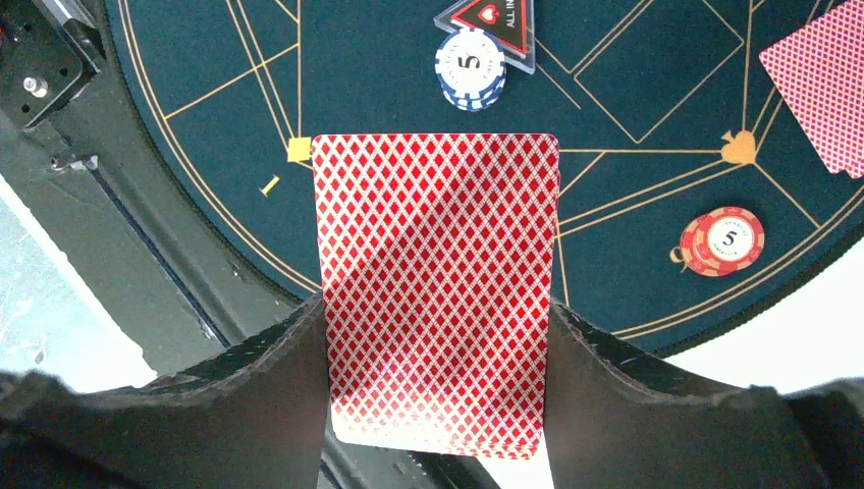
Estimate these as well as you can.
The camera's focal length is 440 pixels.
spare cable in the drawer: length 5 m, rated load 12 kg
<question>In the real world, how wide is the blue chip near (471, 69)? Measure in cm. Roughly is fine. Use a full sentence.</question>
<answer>The physical width of the blue chip near (471, 69) comes out to 4 cm.</answer>
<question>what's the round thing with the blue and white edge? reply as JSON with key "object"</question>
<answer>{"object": "poker chip"}</answer>
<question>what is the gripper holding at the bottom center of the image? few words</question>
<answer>a red and white patterned playing card or deck</answer>
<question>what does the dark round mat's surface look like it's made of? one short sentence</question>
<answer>It looks like dark fabric with printed gold lines.</answer>
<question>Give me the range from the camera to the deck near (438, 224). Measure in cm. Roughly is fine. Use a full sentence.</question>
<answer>The z-distance from the camera to the deck near (438, 224) is 11 cm.</answer>
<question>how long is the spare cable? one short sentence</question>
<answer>The spare cable is 5 m long.</answer>
